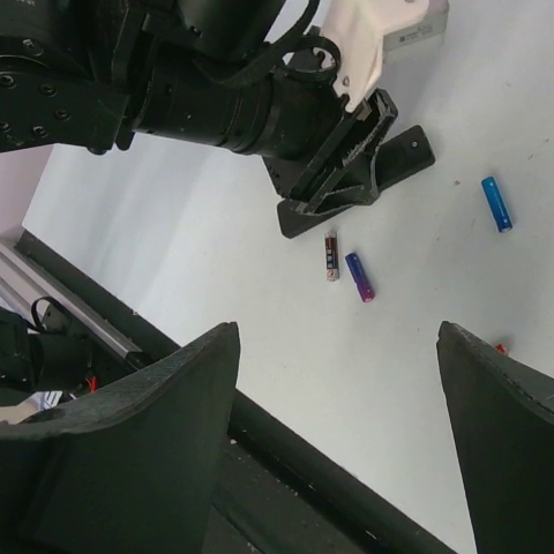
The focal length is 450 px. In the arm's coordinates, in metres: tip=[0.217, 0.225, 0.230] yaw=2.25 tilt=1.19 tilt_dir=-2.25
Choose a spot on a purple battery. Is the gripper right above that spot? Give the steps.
Purple battery: pixel (365, 289)
Spot straight below the gripper: (476, 364)
Error right in the image ≈ -0.083 m
Error up in the image ≈ 0.064 m
Image right, in the arm's axes = (cos(yaw), sin(yaw)) = (cos(2.25), sin(2.25)) = (-0.628, 0.778)
Image up, in the arm's axes = (-sin(yaw), cos(yaw)) = (-0.778, -0.628)
Move = error right × image right + error up × image up = -0.083 × (-0.628, 0.778) + 0.064 × (-0.778, -0.628) = (0.002, -0.105) m
New position = tip + move = (0.217, 0.225) + (0.002, -0.105) = (0.219, 0.120) m
Distance to move = √(0.002² + (-0.105)²) = 0.105 m
Lined up (within 0.02 m)? 0.105 ≥ 0.02, so no
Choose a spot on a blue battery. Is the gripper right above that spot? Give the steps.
Blue battery: pixel (501, 214)
Spot straight below the gripper: (476, 364)
Error right in the image ≈ 0.029 m
Error up in the image ≈ 0.108 m
Image right, in the arm's axes = (cos(yaw), sin(yaw)) = (cos(2.25), sin(2.25)) = (-0.628, 0.778)
Image up, in the arm's axes = (-sin(yaw), cos(yaw)) = (-0.778, -0.628)
Move = error right × image right + error up × image up = 0.029 × (-0.628, 0.778) + 0.108 × (-0.778, -0.628) = (-0.102, -0.045) m
New position = tip + move = (0.217, 0.225) + (-0.102, -0.045) = (0.115, 0.180) m
Distance to move = √((-0.102)² + (-0.045)²) = 0.111 m
Lined up (within 0.02 m)? 0.111 ≥ 0.02, so no
